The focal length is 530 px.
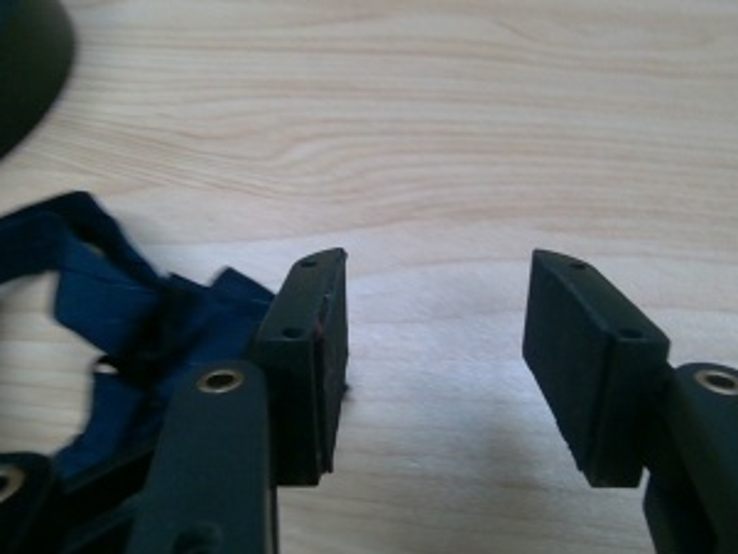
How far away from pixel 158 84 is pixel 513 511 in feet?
0.595

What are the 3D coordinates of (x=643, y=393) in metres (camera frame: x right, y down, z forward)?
(0.038, 0.016, 0.072)

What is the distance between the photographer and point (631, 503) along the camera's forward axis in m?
0.114

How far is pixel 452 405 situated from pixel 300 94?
0.394ft

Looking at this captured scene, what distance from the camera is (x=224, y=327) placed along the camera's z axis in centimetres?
13.0

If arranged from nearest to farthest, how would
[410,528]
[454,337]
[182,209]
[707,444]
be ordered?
[707,444], [410,528], [454,337], [182,209]

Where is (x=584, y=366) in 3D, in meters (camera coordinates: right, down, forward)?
(0.032, 0.013, 0.078)

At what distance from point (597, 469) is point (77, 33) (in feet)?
0.788

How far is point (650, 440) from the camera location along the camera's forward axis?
7.2cm

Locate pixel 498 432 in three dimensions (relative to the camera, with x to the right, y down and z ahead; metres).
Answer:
(0.031, 0.037, 0.124)

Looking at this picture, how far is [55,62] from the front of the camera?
0.633 ft

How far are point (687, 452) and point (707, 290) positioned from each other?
0.314ft

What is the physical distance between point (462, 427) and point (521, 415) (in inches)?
0.57

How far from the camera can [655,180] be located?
15.7 centimetres

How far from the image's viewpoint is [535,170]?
162 millimetres

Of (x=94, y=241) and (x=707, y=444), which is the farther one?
(x=94, y=241)

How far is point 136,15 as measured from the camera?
0.720ft

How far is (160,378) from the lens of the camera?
121 millimetres

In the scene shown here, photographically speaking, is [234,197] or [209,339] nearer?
[209,339]

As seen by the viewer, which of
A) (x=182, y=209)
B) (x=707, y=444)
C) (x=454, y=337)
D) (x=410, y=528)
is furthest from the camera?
(x=182, y=209)

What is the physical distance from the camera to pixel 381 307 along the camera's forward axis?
0.467 ft

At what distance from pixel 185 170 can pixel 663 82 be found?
0.535 feet

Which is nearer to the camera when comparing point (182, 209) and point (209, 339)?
point (209, 339)
